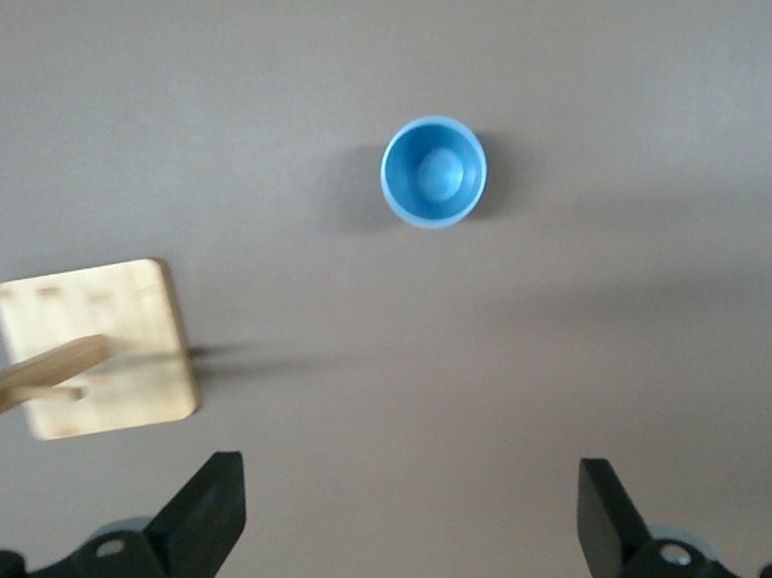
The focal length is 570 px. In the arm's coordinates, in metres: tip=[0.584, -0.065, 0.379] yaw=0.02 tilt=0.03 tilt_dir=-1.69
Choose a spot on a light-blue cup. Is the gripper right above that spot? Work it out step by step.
Light-blue cup: at (435, 159)
Spot straight below the gripper: (439, 291)
Gap right in the picture ≈ -0.002 m
Gap up in the picture ≈ 0.124 m
Picture right, in the arm's axes = (cos(yaw), sin(yaw)) = (cos(0.02), sin(0.02)) = (1.000, 0.020)
Picture up, in the arm's axes = (-sin(yaw), cos(yaw)) = (-0.020, 1.000)
Move = gap right × picture right + gap up × picture up = -0.002 × (1.000, 0.020) + 0.124 × (-0.020, 1.000) = (-0.004, 0.124) m
Goal = tip + move = (0.584, -0.065) + (-0.004, 0.124) = (0.580, 0.059) m
Distance to move = √((-0.004)² + 0.124²) = 0.124 m
Lined up (within 0.02 m)? 0.124 ≥ 0.02, so no
